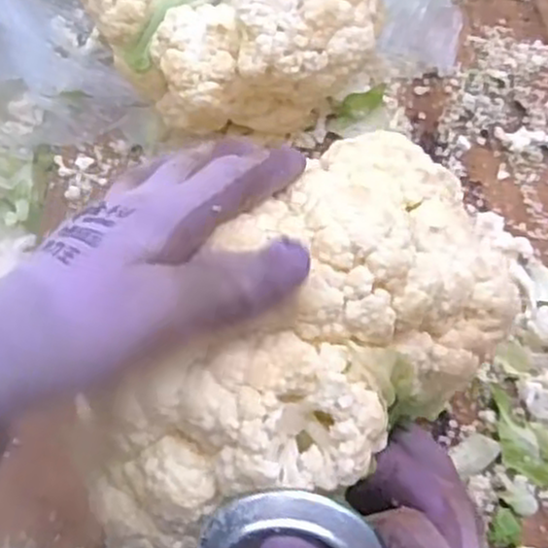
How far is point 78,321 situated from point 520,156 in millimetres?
375

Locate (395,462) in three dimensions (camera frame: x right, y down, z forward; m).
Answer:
(0.045, 0.070, 0.295)

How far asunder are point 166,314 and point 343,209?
0.08 metres

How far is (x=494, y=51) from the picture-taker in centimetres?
56.9

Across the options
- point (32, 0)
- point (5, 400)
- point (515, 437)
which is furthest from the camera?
point (32, 0)

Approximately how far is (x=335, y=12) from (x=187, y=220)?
0.20 metres

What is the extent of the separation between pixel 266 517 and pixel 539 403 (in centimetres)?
22.5

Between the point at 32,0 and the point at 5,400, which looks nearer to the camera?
the point at 5,400

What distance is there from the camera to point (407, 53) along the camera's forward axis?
547mm

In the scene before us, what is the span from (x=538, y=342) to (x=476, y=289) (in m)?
0.18

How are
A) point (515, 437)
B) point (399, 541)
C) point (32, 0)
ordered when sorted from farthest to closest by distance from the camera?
point (32, 0)
point (515, 437)
point (399, 541)

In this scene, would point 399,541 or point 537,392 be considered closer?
point 399,541

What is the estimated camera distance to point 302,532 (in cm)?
26.2

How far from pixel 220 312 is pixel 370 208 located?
6.7 cm

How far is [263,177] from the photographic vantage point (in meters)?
0.29

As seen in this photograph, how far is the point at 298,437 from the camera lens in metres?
0.28

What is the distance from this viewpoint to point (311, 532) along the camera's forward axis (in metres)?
0.26

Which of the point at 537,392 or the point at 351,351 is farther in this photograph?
the point at 537,392

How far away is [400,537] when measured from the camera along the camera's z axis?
26.5 cm

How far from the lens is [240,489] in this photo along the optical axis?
0.26 meters

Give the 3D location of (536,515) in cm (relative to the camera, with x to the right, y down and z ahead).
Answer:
(13.2, 12.1, 41.0)

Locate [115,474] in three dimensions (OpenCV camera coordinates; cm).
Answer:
(-6.0, 7.5, 29.0)

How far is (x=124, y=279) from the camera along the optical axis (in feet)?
0.79
